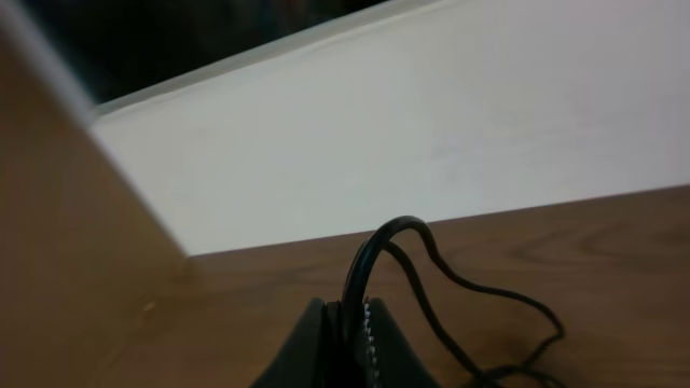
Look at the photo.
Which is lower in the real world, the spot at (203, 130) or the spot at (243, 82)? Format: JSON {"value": "spot at (203, 130)"}
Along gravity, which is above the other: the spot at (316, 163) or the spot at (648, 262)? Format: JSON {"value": "spot at (316, 163)"}
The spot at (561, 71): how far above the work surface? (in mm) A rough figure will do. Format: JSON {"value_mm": 226}
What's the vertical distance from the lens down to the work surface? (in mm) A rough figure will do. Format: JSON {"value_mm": 436}
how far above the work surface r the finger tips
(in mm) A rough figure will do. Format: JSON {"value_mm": 360}
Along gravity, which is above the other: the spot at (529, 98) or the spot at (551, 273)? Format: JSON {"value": "spot at (529, 98)"}
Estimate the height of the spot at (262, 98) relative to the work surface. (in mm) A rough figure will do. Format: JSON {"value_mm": 305}
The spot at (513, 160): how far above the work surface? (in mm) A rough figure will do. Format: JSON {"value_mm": 101}
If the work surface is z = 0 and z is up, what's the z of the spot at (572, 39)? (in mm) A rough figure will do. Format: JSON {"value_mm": 265}
